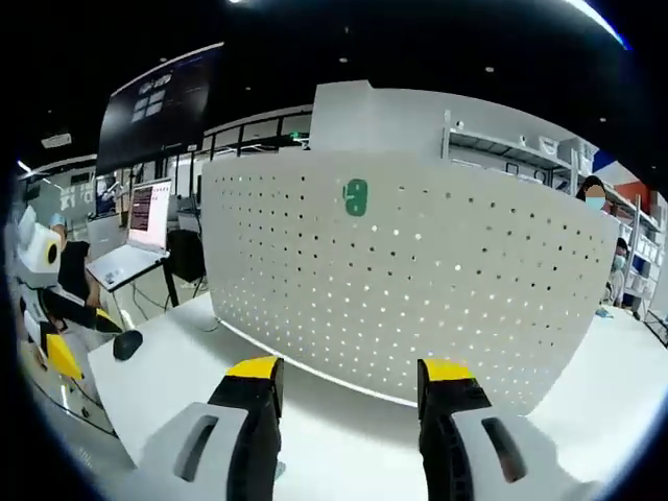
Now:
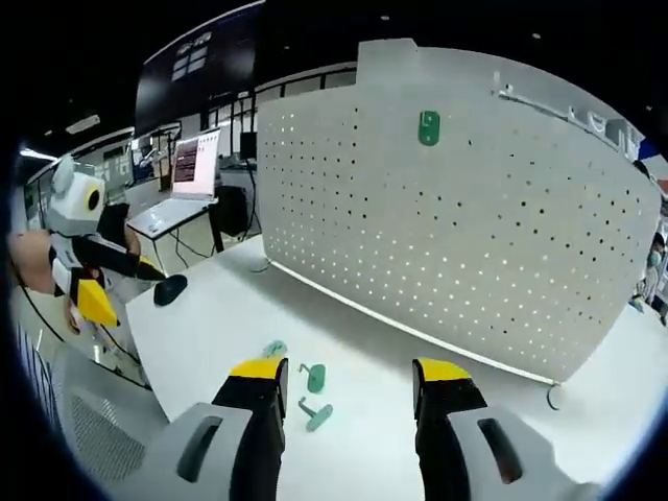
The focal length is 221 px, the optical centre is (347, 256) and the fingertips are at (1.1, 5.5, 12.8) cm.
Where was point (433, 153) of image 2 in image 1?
[362, 221]
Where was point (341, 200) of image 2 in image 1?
[282, 262]
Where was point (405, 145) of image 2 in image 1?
[333, 214]
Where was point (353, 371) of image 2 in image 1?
[301, 429]
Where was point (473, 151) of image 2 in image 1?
[403, 215]
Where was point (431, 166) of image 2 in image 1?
[362, 231]
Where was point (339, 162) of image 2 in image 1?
[278, 226]
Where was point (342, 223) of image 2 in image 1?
[283, 284]
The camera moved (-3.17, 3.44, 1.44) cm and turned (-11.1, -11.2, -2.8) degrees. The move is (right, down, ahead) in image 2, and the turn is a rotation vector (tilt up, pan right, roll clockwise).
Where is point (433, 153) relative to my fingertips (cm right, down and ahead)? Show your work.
Same point in image 1: (362, 221)
Lens distortion: too large to triangulate
Depth ≈ 22.9 cm
Right of the camera ≈ 10.3 cm
Down from the camera ≈ -12.3 cm
Offset = (right, down, depth) - fingertips = (10.3, -12.3, 22.9) - (1.1, 5.5, 12.8) = (9.2, -17.8, 10.1) cm
If I closed now, would that point be between the fingertips? no
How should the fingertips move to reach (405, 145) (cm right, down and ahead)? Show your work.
Same point in image 1: (333, 214)
Lens distortion: too large to triangulate
Depth ≈ 24.4 cm
Right of the camera ≈ 7.2 cm
Down from the camera ≈ -13.9 cm
Offset = (right, down, depth) - fingertips = (7.2, -13.9, 24.4) - (1.1, 5.5, 12.8) = (6.1, -19.4, 11.6) cm
If I closed now, would that point be between the fingertips? no
